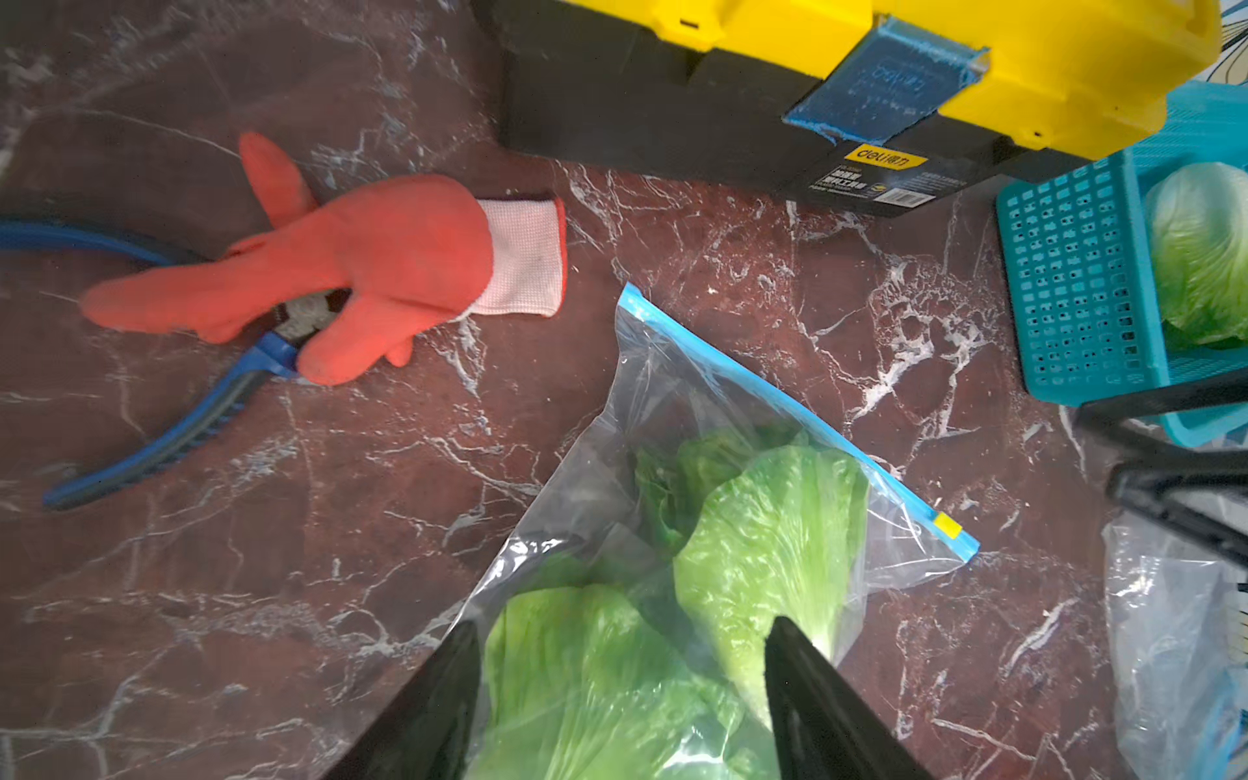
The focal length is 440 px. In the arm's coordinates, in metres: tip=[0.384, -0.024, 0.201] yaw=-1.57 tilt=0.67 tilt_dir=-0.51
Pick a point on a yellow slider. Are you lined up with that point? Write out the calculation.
Yellow slider: at (948, 524)
Going straight down, the gripper lands at: (516, 507)
Offset right in the image: about 0.250 m
Offset up in the image: about -0.012 m
Image right, in the arm's axes = (cos(yaw), sin(yaw)) = (cos(-1.57), sin(-1.57)) = (0.001, -1.000)
Image up, in the arm's axes = (-sin(yaw), cos(yaw)) = (1.000, 0.001)
Move = offset right * image right + offset up * image up = 0.250 * (0.001, -1.000) + (-0.012) * (1.000, 0.001) = (-0.012, -0.250) m
New position = tip + move = (0.384, -0.024) + (-0.012, -0.250) = (0.372, -0.274) m
Length of the move = sqrt((-0.012)^2 + (-0.250)^2) = 0.250 m
Lined up (within 0.02 m)? 0.250 >= 0.02, so no
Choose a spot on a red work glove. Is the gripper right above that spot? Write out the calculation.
Red work glove: at (377, 257)
Going straight down, the gripper lands at: (516, 507)
Offset right in the image: about -0.073 m
Offset up in the image: about 0.122 m
Image right, in the arm's axes = (cos(yaw), sin(yaw)) = (cos(-1.57), sin(-1.57)) = (0.001, -1.000)
Image up, in the arm's axes = (-sin(yaw), cos(yaw)) = (1.000, 0.001)
Move = offset right * image right + offset up * image up = -0.073 * (0.001, -1.000) + 0.122 * (1.000, 0.001) = (0.122, 0.073) m
New position = tip + move = (0.384, -0.024) + (0.122, 0.073) = (0.506, 0.049) m
Length of the move = sqrt(0.122^2 + 0.073^2) = 0.142 m
Lined up (within 0.02 m)? 0.142 >= 0.02, so no
